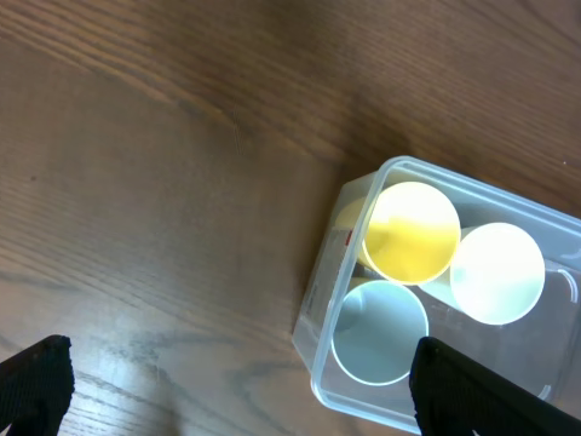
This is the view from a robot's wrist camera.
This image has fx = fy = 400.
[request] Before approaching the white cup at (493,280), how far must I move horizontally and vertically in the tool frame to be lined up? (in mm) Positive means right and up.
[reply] (192, -96)
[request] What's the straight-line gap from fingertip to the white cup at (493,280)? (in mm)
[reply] 275
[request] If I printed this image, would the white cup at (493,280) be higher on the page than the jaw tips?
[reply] yes
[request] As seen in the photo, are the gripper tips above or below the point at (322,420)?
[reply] above
